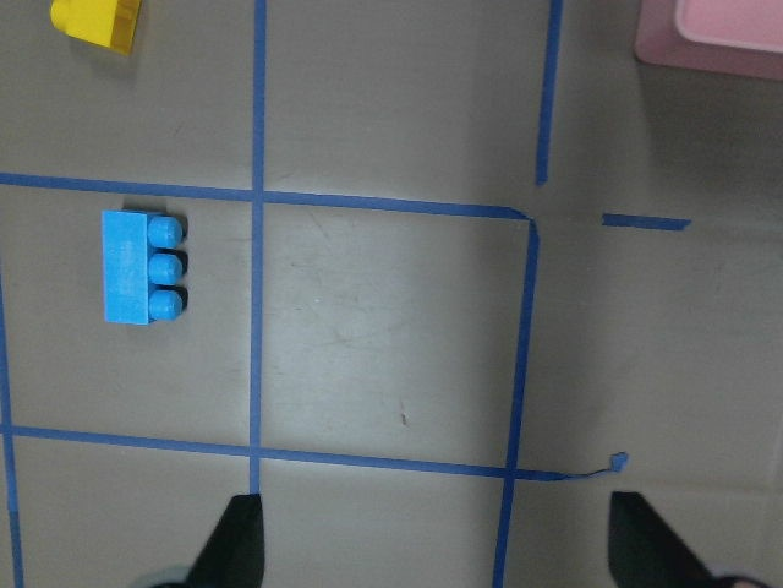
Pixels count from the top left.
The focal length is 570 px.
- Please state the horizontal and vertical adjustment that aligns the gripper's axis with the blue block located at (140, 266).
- Left: 228 millimeters / up: 46 millimeters.
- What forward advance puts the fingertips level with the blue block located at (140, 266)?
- Approximately 321 millimeters.
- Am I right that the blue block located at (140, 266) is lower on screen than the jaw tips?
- No.
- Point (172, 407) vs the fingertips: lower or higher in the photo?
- Higher.
